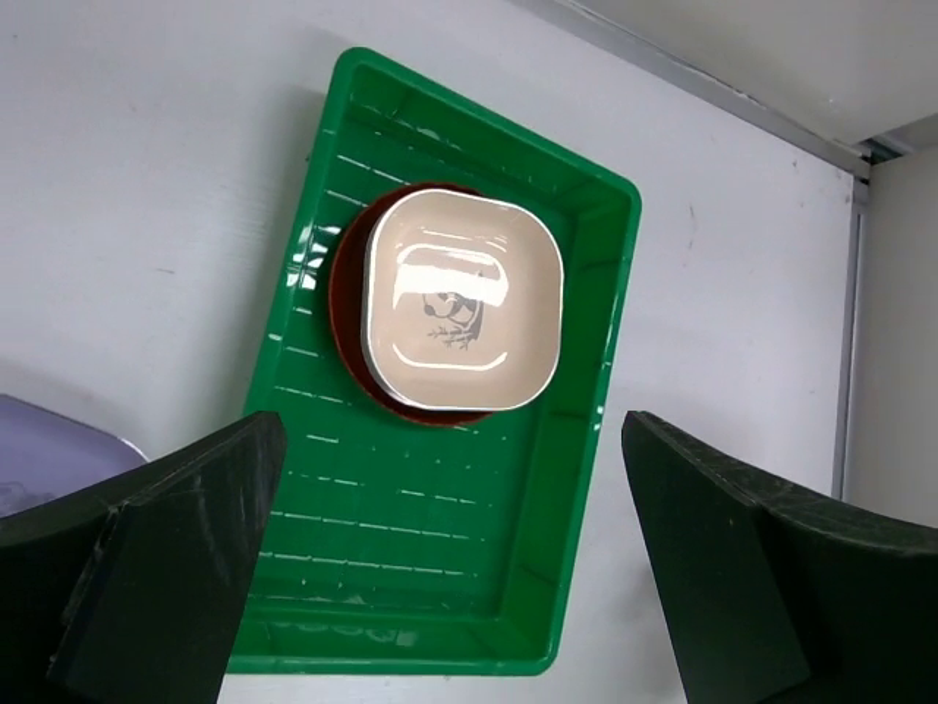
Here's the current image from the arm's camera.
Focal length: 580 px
> Looking at this photo, what's the depth of the red plate at 345,316, in cm?
38.2 centimeters
> Looking at this photo, what's the depth of the bin at 581,481, in cm?
41.8 centimeters
> Looking at this photo, what's the depth of the cream plate at 463,301, in cm?
41.1 centimeters
